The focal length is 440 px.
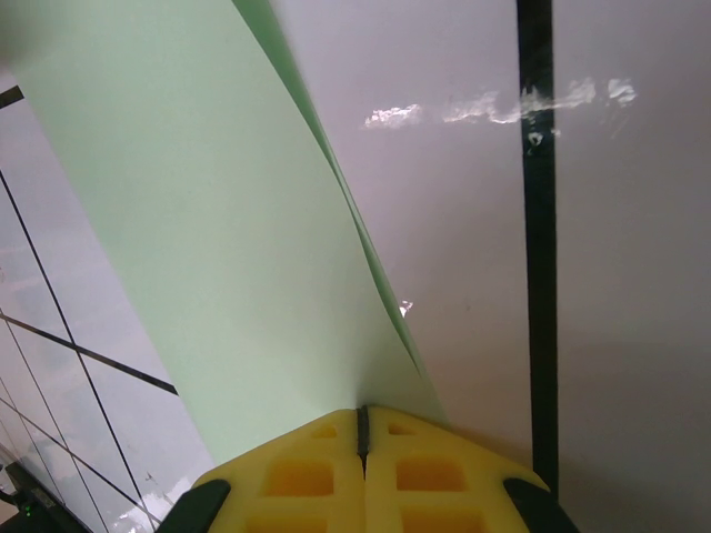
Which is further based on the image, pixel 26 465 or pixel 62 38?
pixel 26 465

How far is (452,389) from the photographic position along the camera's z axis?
0.08 metres

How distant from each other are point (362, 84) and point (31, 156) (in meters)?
0.14

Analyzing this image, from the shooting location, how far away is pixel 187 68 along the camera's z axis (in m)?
0.09

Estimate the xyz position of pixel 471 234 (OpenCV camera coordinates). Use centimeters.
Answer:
(1.7, -0.5, 6.4)

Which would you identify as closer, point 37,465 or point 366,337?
point 366,337

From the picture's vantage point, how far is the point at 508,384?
0.230ft

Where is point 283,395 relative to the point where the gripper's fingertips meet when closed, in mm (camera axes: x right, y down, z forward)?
(-20, -3, 17)

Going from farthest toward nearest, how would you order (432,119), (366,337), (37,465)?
(37,465) → (366,337) → (432,119)

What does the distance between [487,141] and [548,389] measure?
38mm

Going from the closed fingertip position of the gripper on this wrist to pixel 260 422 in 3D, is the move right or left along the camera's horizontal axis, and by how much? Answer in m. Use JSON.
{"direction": "left", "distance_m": 0.028}

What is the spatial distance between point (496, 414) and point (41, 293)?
0.675 ft

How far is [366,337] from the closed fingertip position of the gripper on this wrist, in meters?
0.02

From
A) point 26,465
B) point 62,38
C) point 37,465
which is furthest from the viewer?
point 26,465

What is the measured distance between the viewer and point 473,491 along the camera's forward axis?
61 millimetres

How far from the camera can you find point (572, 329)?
61 millimetres

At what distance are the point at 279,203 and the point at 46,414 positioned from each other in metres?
0.30

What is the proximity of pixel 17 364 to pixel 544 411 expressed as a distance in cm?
33.4

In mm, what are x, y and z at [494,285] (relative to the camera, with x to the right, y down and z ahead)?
(21, 2, 65)

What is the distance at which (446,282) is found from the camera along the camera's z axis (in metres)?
0.07

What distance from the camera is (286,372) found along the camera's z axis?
10.5 centimetres

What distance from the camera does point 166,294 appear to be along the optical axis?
0.415 feet

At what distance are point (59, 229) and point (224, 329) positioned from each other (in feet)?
0.29

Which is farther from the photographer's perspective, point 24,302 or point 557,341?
point 24,302

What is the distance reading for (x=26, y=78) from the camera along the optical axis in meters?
0.13

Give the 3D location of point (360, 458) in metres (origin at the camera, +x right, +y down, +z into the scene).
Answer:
(0.001, 0.030, 0.069)

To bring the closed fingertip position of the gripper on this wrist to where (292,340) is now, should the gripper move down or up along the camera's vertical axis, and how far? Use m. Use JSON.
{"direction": "up", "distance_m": 0.019}
